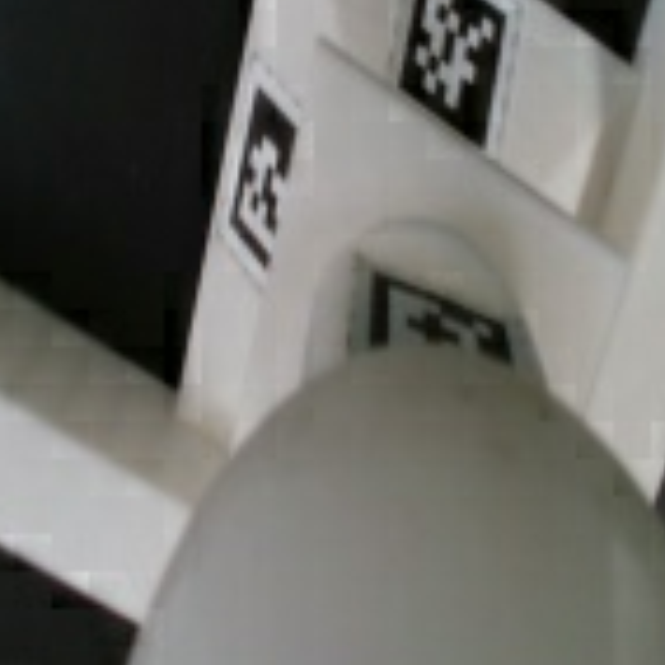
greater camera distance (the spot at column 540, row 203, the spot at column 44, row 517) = the spot at column 44, row 517
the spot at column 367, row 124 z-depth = 11.9 cm
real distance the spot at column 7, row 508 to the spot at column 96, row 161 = 5.1 cm
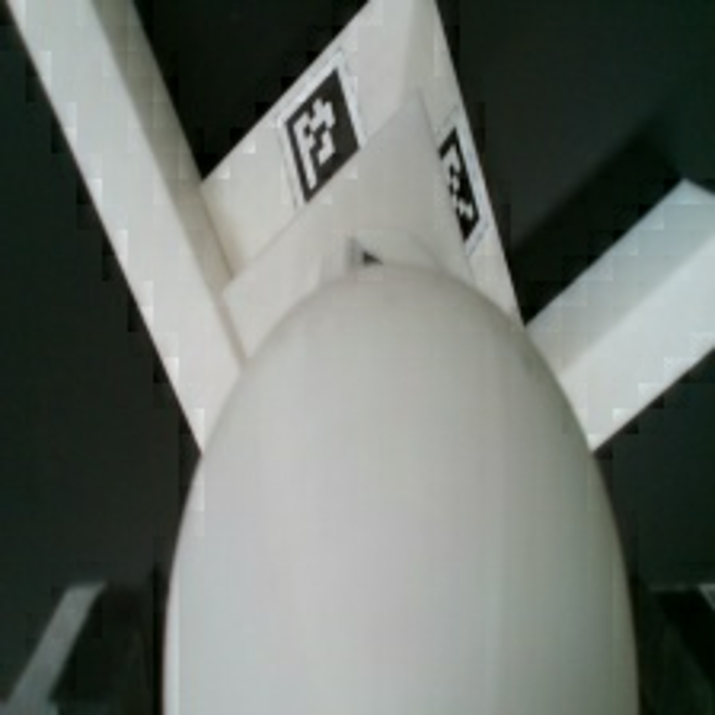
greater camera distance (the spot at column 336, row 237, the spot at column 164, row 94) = the spot at column 164, row 94
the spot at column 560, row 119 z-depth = 18.0 cm
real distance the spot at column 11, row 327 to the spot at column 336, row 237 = 14.2 cm
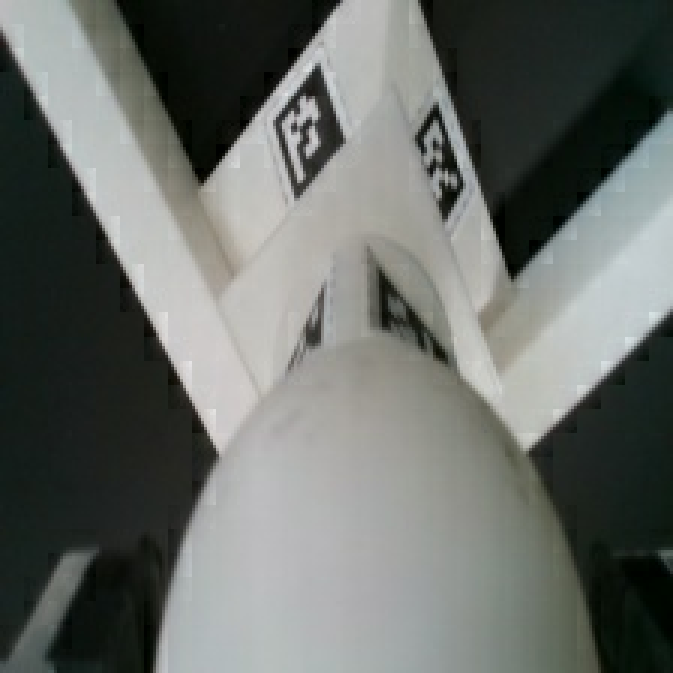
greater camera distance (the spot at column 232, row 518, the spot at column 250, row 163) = the spot at column 250, row 163
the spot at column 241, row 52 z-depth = 17.1 cm
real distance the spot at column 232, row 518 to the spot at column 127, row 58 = 13.8 cm
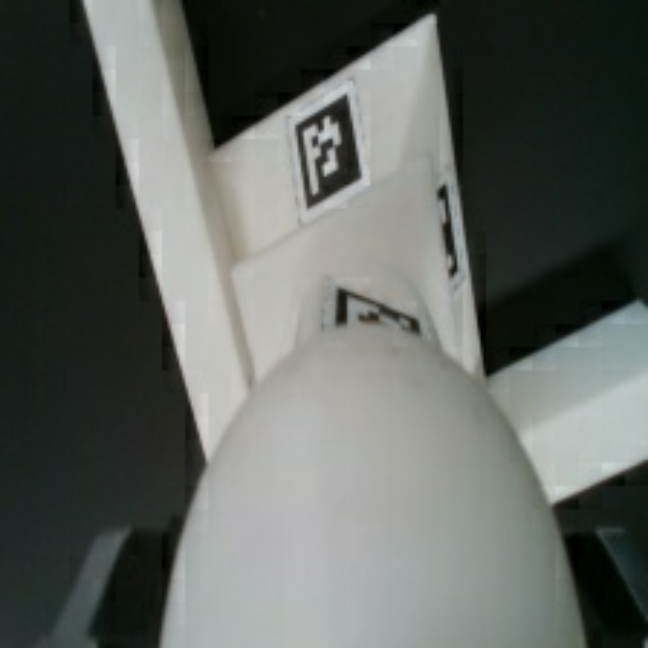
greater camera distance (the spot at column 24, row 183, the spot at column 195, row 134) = the spot at column 24, row 183
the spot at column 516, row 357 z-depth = 19.3 cm
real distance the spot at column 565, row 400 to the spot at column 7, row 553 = 25.0 cm
